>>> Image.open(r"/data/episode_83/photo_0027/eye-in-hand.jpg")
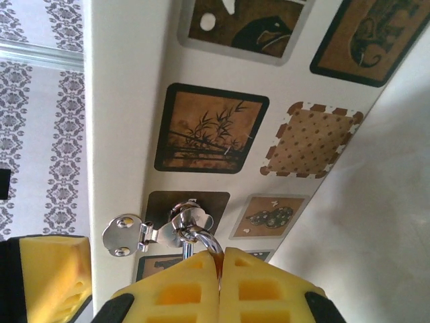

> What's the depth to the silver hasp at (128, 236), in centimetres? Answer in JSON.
{"estimate_cm": 9.1}
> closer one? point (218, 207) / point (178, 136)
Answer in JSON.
{"estimate": "point (178, 136)"}
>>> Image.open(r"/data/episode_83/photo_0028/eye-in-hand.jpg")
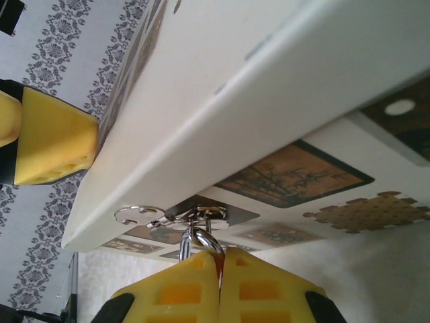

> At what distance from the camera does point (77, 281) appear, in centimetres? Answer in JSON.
{"estimate_cm": 53.2}
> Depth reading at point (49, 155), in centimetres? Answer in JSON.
{"estimate_cm": 14.4}
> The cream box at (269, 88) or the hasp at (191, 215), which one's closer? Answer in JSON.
{"estimate": "cream box"}
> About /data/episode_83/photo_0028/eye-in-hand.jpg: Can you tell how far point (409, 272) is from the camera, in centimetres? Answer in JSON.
{"estimate_cm": 8.0}
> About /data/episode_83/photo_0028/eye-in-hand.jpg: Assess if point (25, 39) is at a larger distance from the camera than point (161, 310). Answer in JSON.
{"estimate": true}
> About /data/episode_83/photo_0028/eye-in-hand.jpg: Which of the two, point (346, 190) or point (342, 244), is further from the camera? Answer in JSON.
{"estimate": "point (342, 244)"}
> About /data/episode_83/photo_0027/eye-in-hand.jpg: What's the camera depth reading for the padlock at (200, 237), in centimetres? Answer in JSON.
{"estimate_cm": 9.0}
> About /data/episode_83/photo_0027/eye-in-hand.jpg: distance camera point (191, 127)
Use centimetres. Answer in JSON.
{"estimate_cm": 7.5}
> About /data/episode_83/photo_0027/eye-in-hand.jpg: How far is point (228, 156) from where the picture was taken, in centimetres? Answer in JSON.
{"estimate_cm": 8.6}
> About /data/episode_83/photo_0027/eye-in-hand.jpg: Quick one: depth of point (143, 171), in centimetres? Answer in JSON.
{"estimate_cm": 7.7}
